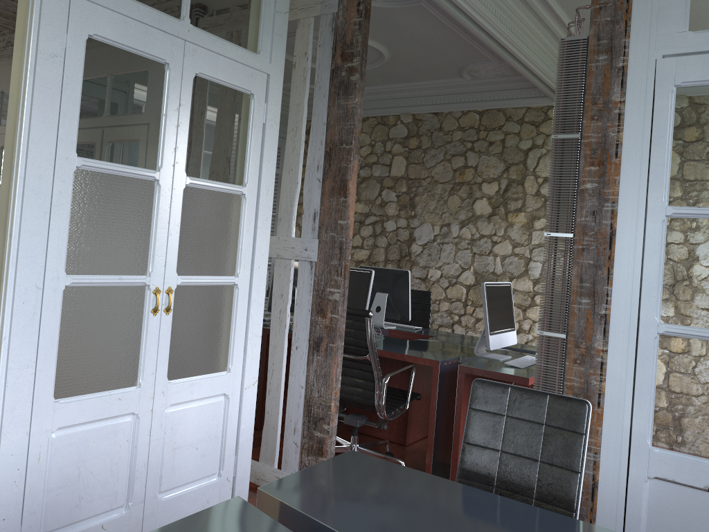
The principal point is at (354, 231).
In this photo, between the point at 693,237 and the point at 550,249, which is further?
the point at 550,249

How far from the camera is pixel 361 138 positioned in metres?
6.63

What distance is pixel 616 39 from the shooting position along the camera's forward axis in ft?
7.82

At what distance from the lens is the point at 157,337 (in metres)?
2.55

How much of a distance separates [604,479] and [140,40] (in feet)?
8.06

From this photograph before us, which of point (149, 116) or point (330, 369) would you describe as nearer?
point (149, 116)

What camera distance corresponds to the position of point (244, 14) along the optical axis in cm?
288

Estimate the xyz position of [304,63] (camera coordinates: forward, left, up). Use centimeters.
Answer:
(339, 28, 93)

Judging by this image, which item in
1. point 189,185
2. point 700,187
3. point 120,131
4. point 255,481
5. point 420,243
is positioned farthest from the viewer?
point 420,243

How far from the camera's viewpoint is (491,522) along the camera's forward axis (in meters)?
1.66

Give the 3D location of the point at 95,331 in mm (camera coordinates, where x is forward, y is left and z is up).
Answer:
(2331, 986, -379)

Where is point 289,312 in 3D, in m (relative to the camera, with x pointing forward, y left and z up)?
(3.35, 0.36, -0.44)

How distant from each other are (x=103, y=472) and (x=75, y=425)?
0.82ft

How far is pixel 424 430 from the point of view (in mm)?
4537

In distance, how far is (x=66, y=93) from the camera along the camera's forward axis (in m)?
2.17

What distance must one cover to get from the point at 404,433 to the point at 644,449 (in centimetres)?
230

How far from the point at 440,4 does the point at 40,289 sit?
8.49ft

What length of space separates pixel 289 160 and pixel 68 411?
1716 mm

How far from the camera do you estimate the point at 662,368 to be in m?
2.24

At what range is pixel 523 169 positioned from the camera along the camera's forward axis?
18.4 ft

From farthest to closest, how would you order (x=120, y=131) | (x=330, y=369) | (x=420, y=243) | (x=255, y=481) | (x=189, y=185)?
(x=420, y=243) → (x=255, y=481) → (x=330, y=369) → (x=189, y=185) → (x=120, y=131)

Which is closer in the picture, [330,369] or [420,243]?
[330,369]

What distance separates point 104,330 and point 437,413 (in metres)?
2.08
